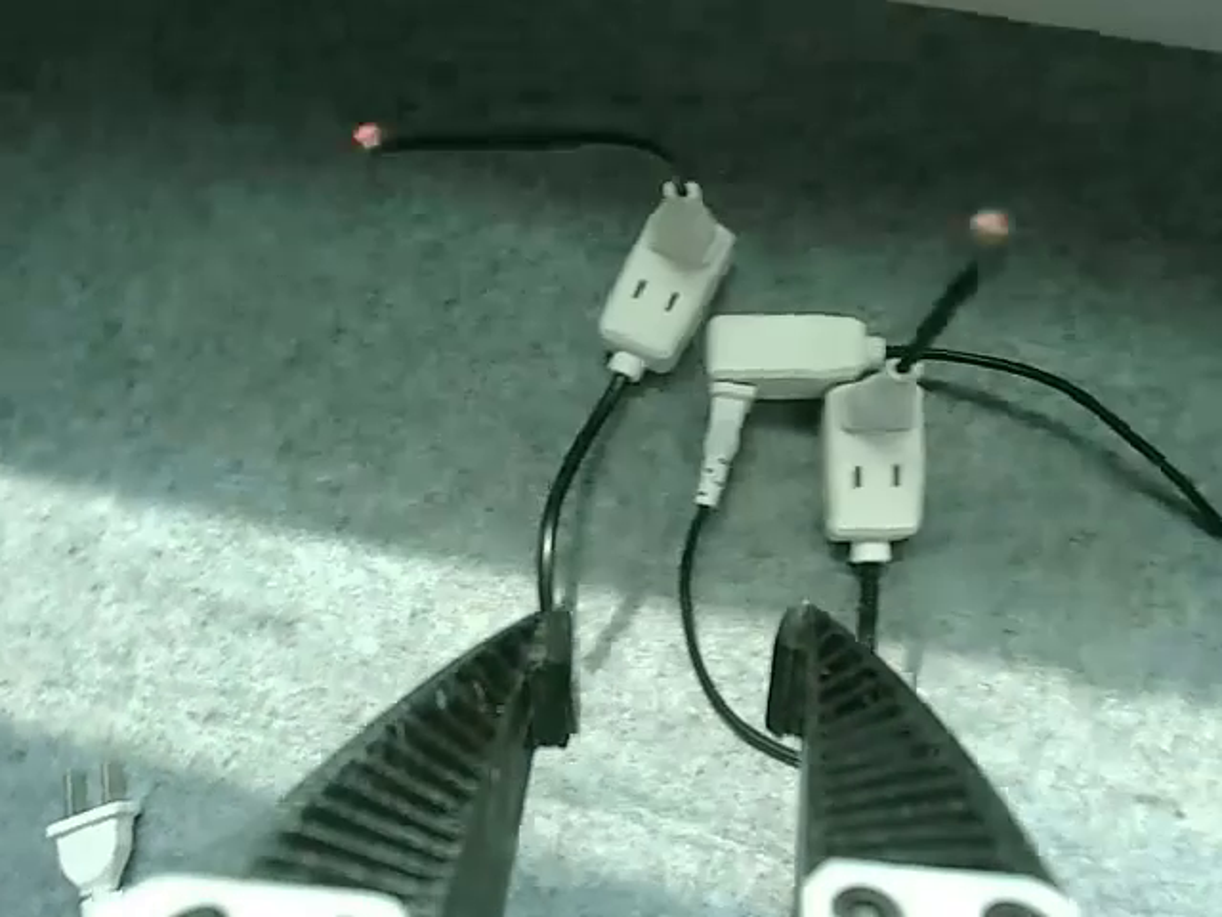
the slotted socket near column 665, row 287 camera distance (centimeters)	28.2
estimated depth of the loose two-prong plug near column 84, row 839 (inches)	10.7
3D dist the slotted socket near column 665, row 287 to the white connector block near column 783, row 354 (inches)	1.8
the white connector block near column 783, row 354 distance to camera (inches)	10.4
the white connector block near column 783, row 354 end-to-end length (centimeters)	5.7
